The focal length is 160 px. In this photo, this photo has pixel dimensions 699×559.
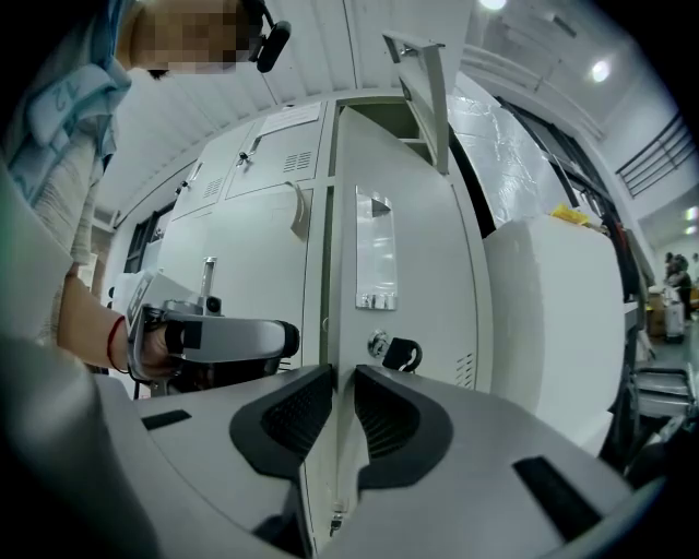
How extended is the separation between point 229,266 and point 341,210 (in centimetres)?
29.5

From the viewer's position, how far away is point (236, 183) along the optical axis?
35.6 cm

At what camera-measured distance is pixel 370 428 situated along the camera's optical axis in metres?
0.08

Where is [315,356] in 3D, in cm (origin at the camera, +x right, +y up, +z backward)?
(-5.0, -11.5, -24.6)

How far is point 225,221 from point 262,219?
117 millimetres

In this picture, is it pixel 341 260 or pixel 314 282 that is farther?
pixel 314 282

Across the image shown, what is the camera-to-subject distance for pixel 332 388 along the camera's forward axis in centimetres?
10.3

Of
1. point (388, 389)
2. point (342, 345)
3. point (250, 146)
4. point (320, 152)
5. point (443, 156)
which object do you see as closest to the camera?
point (388, 389)

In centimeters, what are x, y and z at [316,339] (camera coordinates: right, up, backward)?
(-4.9, -8.8, -25.2)

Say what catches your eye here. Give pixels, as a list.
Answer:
- padlock (402, 353)

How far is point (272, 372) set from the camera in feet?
0.35

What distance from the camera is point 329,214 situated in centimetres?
29.4

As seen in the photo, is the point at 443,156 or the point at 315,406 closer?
the point at 315,406

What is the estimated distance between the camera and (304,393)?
0.07 m

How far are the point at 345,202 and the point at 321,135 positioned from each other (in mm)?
404

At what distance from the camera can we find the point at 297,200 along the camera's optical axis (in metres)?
0.29

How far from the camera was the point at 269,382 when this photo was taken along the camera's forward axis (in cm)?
7.4

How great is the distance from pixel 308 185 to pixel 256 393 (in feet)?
1.20
